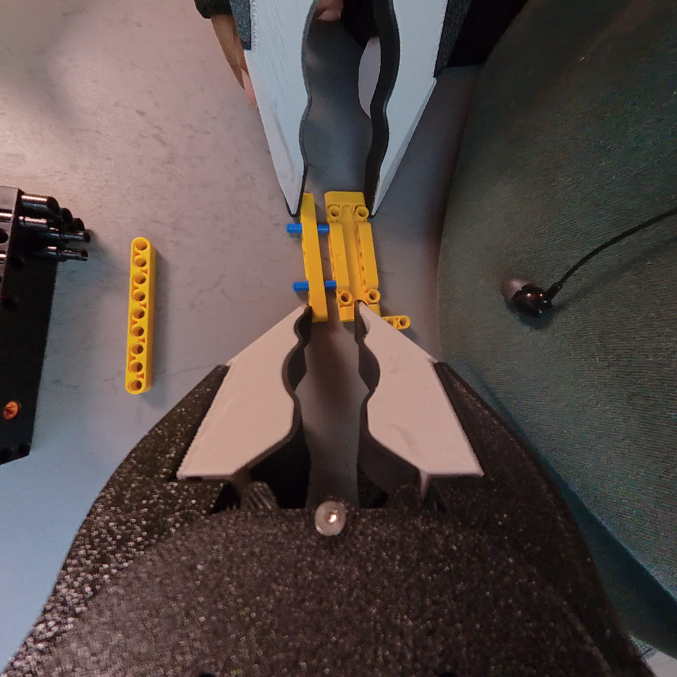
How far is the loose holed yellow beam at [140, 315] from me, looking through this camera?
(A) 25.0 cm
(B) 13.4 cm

B

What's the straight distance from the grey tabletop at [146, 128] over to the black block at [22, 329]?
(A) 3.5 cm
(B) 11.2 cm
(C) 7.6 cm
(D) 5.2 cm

B

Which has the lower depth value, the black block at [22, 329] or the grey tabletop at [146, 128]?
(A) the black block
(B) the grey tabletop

A

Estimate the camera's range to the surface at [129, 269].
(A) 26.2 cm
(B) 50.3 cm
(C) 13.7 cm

C

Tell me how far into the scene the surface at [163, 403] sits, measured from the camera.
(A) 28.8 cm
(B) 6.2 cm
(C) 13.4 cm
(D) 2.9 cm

C

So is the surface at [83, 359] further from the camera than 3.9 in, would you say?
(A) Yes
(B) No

A

